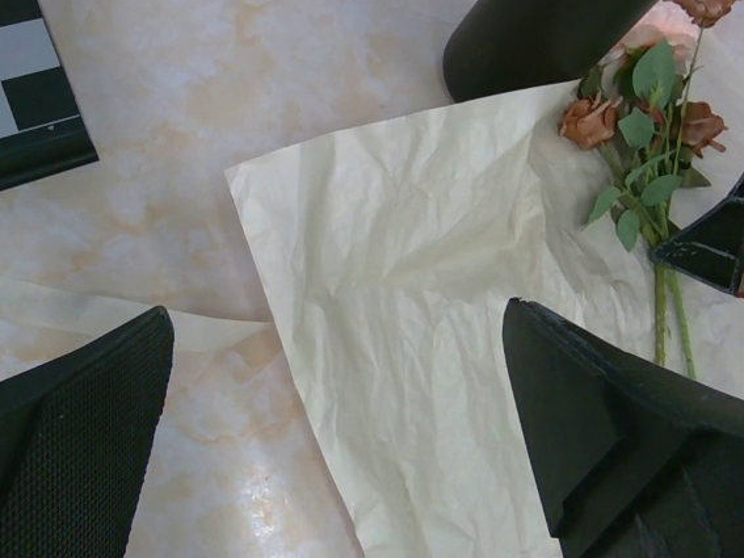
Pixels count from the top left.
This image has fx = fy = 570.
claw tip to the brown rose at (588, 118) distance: 14 inches.
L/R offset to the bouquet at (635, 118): 9 inches to the right.
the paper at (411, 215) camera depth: 13 inches.
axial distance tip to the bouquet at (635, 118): 11 inches.
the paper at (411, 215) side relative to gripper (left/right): Right.
